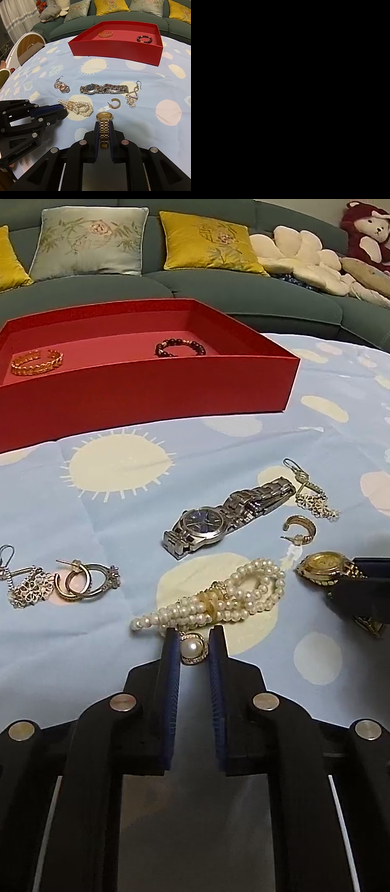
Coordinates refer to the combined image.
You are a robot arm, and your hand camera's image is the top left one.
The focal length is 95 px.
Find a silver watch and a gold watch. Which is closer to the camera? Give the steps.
Silver watch: at (103, 89), depth ≈ 16.4 cm
Gold watch: at (104, 122), depth ≈ 12.0 cm
Compare the depths: 12.0 < 16.4
Closer: gold watch
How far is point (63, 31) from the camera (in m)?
0.842
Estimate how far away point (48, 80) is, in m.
0.222
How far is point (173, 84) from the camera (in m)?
0.145
